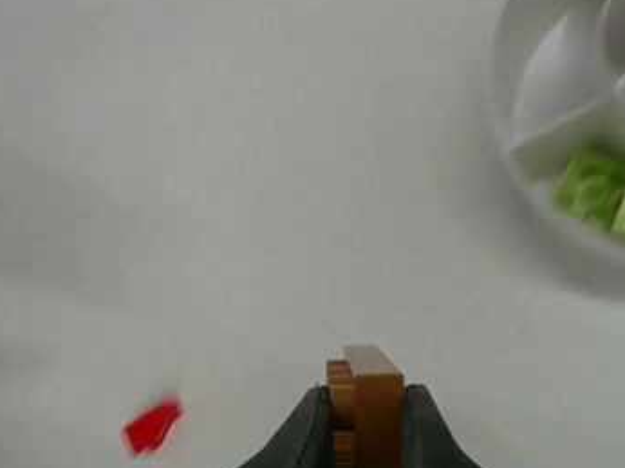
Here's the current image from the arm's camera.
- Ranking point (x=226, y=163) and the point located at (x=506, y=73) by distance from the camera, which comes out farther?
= point (x=226, y=163)
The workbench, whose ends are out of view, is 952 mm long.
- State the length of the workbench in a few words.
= 952 mm
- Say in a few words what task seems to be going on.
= Sorting small pieces into a divided dish
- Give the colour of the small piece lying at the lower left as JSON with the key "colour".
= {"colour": "red"}
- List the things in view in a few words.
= Gripper, divided dish, green pieces, small red piece
